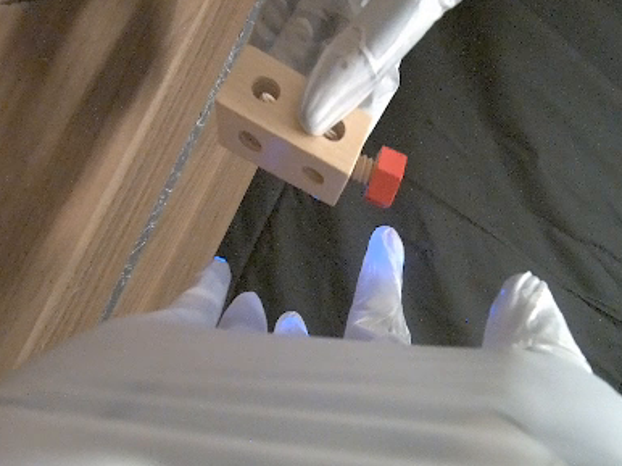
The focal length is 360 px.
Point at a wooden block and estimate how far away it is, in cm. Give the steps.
Location: (310, 160)
Opposite edges: (221, 87), (355, 161)
Apparent span = √((355 - 221)² + (161 - 87)²) = 153 px
True span ≈ 6.0 cm
Depth = focal length × true span / apparent span = 360 × 6.0 / 153 = 14.1 cm
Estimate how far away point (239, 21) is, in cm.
33.0
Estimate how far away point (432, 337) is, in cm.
64.6
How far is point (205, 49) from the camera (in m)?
0.295
